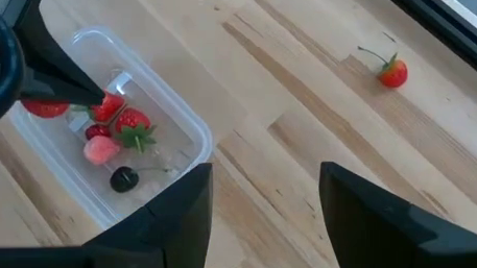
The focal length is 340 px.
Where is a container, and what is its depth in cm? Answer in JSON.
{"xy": [102, 55], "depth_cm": 36.2}
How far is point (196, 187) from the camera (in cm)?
8.5
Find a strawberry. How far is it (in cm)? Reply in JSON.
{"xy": [133, 126], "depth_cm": 31.9}
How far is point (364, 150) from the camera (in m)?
0.32
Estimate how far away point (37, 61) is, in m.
0.21
